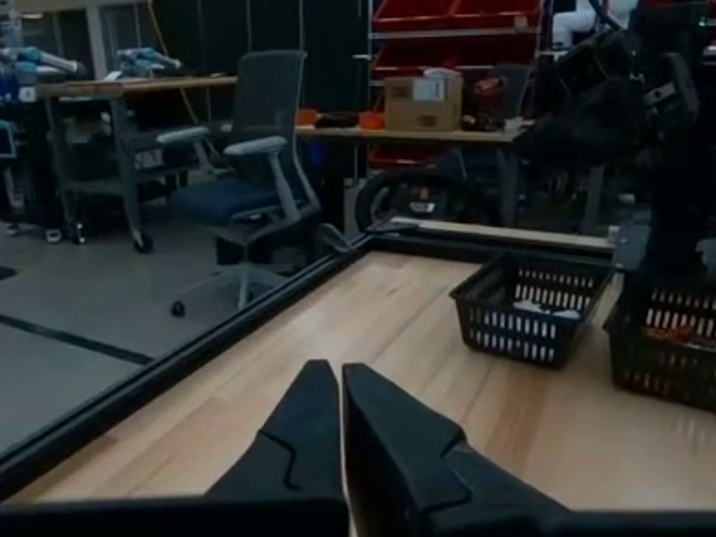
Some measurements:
Can you see whether the point at (79, 230) or the point at (227, 305) is farther from the camera?
=> The point at (79, 230).
Give the depth of the point at (8, 422) relative to the camera.
=> 187 centimeters.
How far back from the lens is the point at (431, 138)?
=> 274 centimeters.
Is the point at (196, 393) less than 25 centimeters out from the lens? Yes or no?
=> No.
Check whether the point at (592, 499) lies at a greater depth than the point at (661, 165). Yes or no?
=> No.
Can you measure the point at (79, 230) to the point at (431, 138)?
=> 251 centimeters.
What is the true 3D distance from the point at (592, 499) to the point at (227, 305)?
=> 257 centimeters.
The point at (196, 393) to the point at (661, 165), how far?
=> 52 centimeters.
